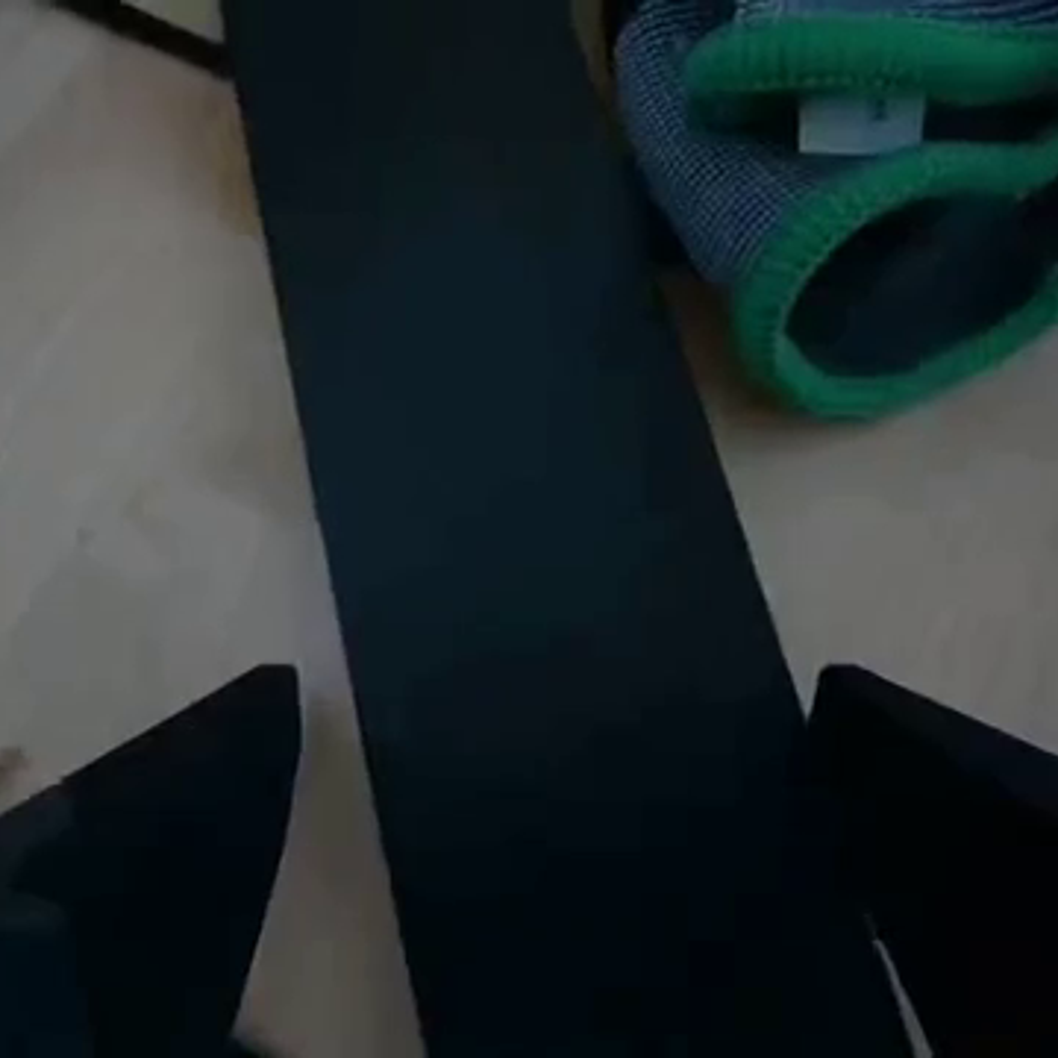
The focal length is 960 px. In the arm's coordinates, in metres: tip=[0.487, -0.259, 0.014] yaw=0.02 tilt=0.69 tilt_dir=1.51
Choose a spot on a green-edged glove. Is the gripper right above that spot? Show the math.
Green-edged glove: at (924, 177)
Going straight down, the gripper lands at: (535, 708)
Error right in the image ≈ 0.041 m
Error up in the image ≈ 0.057 m
Image right, in the arm's axes = (cos(yaw), sin(yaw)) = (cos(0.02), sin(0.02)) = (1.000, 0.020)
Image up, in the arm's axes = (-sin(yaw), cos(yaw)) = (-0.020, 1.000)
Move = error right × image right + error up × image up = 0.041 × (1.000, 0.020) + 0.057 × (-0.020, 1.000) = (0.040, 0.058) m
Goal = tip + move = (0.487, -0.259) + (0.040, 0.058) = (0.527, -0.201) m
Distance to move = √(0.040² + 0.058²) = 0.070 m
Lined up (within 0.02 m)? 0.070 ≥ 0.02, so no
